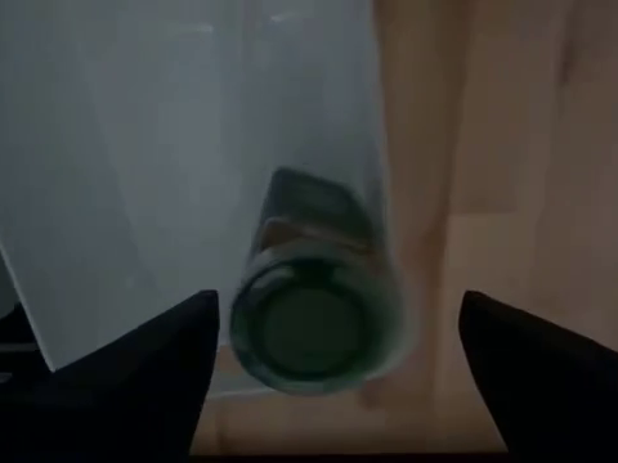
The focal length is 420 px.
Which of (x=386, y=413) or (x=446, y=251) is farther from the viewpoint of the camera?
(x=386, y=413)

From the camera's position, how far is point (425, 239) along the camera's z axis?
0.224m

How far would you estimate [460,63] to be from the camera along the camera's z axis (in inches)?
7.69

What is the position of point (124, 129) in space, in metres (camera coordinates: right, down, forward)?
(-0.091, -0.050, 0.206)

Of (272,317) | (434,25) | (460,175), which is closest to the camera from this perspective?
(272,317)

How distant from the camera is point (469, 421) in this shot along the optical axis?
261mm

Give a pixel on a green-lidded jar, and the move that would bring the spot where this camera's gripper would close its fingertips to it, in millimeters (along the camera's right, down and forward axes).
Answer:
[309,320], offset (-9, 5, 4)

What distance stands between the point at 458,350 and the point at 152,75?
8.72 inches

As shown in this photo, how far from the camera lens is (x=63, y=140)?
8.05 inches

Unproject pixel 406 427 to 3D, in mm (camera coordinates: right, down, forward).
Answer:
(61, 124, 264)

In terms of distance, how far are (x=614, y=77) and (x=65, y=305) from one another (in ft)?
1.011

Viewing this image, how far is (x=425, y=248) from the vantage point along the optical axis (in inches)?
8.87

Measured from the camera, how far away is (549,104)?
0.200 m

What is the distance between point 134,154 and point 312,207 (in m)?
0.106

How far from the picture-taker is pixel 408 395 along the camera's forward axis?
0.256 meters

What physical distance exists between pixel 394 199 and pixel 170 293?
0.133 meters

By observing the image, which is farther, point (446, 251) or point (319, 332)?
point (446, 251)

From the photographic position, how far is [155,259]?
0.228 metres
